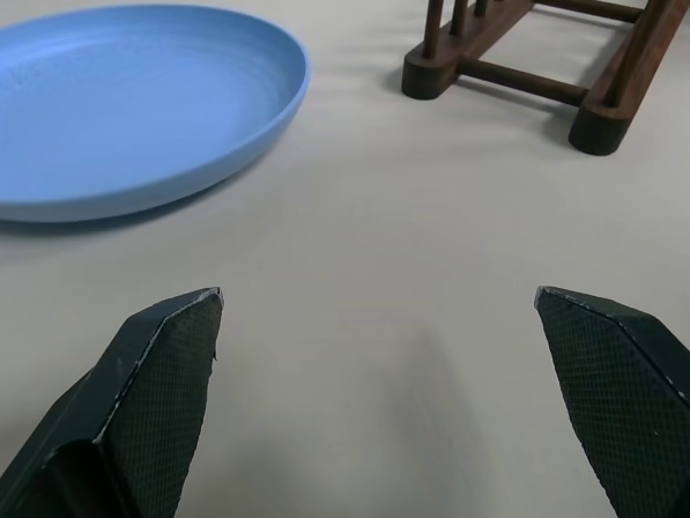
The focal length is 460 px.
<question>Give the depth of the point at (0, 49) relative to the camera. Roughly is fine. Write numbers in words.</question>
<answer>Twenty-four centimetres.</answer>
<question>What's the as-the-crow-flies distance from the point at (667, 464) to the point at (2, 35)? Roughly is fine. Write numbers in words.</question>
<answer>Thirty-three centimetres.</answer>
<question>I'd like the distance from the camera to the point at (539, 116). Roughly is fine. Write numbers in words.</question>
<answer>Twenty-four centimetres.</answer>
